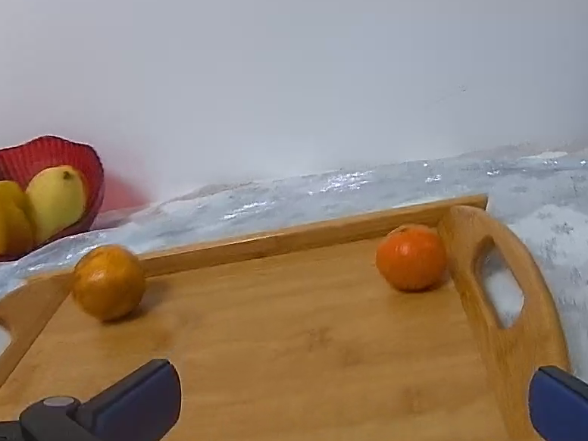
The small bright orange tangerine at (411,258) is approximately 1.7 inches in width.
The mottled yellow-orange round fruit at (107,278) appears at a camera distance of 13.9 inches.
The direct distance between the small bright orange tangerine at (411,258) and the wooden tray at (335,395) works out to 3.9 inches.
